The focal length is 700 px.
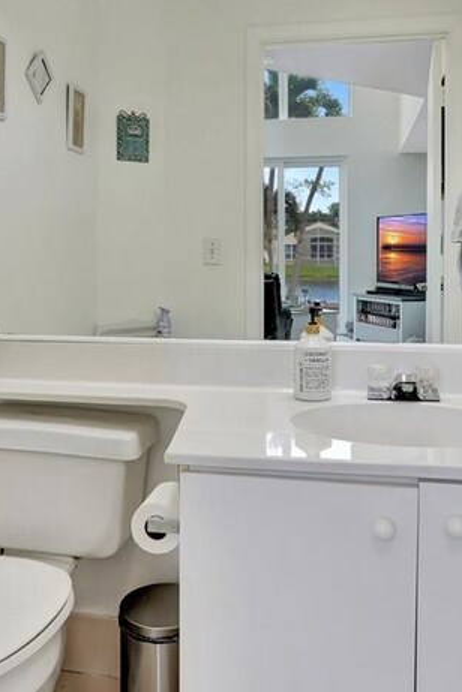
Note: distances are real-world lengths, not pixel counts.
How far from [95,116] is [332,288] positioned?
0.75 meters

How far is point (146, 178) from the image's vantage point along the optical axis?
175 cm

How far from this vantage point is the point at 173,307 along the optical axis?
1787 millimetres

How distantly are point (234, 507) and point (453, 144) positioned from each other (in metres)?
0.99

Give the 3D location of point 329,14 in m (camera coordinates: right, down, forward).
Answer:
(0.24, -0.80, 1.61)

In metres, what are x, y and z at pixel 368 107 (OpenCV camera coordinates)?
(0.33, -0.57, 1.62)

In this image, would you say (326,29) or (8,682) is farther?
(326,29)

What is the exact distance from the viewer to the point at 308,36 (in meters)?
1.63

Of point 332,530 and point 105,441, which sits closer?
point 332,530

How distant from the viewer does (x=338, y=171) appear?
5.48 ft

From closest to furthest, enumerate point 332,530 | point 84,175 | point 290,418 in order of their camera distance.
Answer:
point 332,530 → point 290,418 → point 84,175

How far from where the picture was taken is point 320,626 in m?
1.26

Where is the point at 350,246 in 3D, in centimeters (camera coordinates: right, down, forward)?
(28, -25, 169)

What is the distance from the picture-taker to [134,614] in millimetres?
1761

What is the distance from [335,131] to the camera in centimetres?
165

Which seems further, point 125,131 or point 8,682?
point 125,131

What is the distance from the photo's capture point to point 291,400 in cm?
162

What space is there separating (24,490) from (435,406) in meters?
0.95

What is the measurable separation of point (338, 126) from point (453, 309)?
510mm

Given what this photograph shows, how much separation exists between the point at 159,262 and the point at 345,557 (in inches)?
33.9

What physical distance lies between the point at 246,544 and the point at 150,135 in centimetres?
101

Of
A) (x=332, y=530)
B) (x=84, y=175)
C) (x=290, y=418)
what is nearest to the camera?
(x=332, y=530)

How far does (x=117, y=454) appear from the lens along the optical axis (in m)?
1.63
